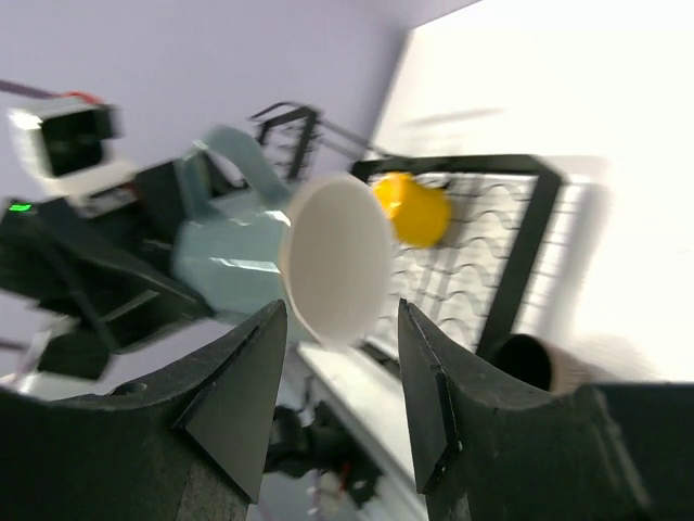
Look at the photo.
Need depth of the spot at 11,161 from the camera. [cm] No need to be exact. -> 63 centimeters
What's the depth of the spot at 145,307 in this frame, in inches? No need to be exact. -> 10 inches
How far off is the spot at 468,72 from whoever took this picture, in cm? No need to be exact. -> 67 centimeters
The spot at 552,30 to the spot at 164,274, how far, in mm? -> 567 millimeters
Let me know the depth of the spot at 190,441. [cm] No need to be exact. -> 7 centimeters
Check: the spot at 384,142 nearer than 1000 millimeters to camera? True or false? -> true
